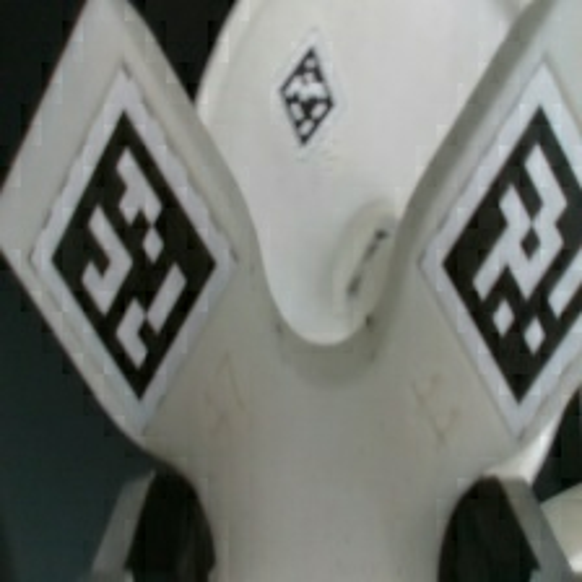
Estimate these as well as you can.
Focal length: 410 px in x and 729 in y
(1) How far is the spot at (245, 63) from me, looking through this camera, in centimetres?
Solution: 19.7 centimetres
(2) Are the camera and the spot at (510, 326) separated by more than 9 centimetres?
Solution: nope
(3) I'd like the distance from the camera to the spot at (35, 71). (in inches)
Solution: 7.8 inches
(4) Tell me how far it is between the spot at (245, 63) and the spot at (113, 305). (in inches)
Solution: 5.8 inches
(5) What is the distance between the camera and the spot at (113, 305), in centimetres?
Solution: 6.4 centimetres
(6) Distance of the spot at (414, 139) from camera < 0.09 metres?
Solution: nope
